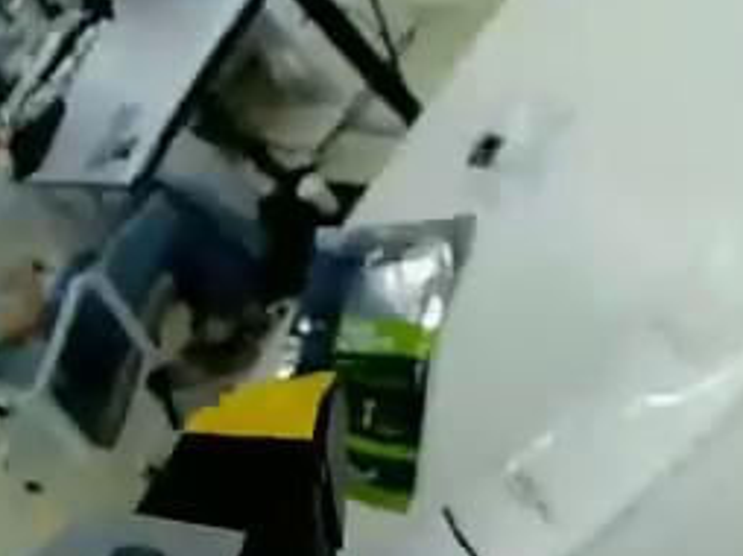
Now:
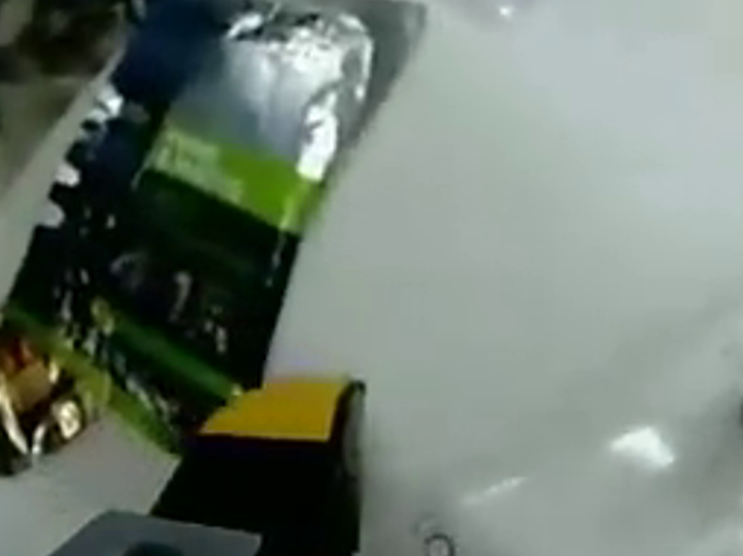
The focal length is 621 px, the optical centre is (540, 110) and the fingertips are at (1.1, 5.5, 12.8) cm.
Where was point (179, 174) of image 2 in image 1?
[353, 349]
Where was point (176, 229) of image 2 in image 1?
[358, 377]
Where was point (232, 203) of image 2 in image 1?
[387, 352]
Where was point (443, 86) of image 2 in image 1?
[493, 255]
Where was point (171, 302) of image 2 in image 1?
[363, 418]
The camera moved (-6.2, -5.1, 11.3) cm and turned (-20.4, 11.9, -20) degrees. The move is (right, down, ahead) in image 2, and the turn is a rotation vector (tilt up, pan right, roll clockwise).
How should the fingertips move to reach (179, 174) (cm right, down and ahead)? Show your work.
In image 1: (353, 349)
Lens distortion: too large to triangulate
Depth by eye ≈ 17.5 cm
Right of the camera ≈ -11.6 cm
Down from the camera ≈ 2.1 cm
From the fingertips = (right, down, depth) - fingertips = (-11.6, 2.1, 17.5) - (1.1, 5.5, 12.8) = (-12.7, -3.4, 4.7) cm
Between the fingers? no
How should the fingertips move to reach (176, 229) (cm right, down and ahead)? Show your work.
In image 1: (358, 377)
Lens distortion: too large to triangulate
Depth by eye ≈ 16.6 cm
Right of the camera ≈ -11.3 cm
Down from the camera ≈ 3.7 cm
From the fingertips = (right, down, depth) - fingertips = (-11.3, 3.7, 16.6) - (1.1, 5.5, 12.8) = (-12.4, -1.8, 3.8) cm
Between the fingers? no
